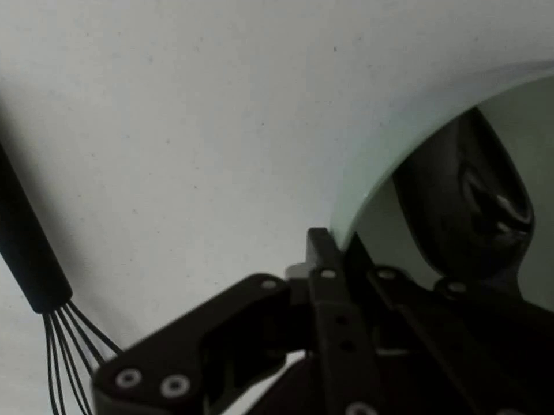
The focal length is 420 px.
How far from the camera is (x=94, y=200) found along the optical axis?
0.222m

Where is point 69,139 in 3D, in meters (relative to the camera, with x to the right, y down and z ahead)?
(-0.102, -0.033, 0.205)

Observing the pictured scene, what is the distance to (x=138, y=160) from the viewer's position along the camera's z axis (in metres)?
0.212

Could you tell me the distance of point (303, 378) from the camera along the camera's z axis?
0.088 m

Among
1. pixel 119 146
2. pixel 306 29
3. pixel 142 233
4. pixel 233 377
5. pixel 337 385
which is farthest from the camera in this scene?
pixel 142 233

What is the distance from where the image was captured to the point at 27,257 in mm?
211

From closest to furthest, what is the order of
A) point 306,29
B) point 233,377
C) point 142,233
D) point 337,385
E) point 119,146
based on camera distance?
point 337,385 < point 233,377 < point 306,29 < point 119,146 < point 142,233

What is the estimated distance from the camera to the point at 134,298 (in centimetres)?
25.5

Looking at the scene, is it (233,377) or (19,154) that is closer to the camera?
(233,377)

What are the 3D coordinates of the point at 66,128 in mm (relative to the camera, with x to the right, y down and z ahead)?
(-102, -38, 202)

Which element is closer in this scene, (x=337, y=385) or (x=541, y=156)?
(x=337, y=385)

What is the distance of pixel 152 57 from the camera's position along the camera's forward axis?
0.621ft

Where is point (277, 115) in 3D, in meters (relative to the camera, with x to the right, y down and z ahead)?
(0.000, -0.045, 0.205)

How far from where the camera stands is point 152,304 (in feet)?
0.846

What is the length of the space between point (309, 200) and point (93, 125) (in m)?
0.115

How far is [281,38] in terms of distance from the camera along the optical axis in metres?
0.189

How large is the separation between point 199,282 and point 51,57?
0.461 ft

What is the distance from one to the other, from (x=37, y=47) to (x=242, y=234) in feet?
0.436

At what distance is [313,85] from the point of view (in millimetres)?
199

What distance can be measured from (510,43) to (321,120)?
0.090m

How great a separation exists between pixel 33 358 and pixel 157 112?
0.634 feet

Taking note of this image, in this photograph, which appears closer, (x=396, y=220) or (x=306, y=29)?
(x=306, y=29)

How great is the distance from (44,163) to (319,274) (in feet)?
0.522
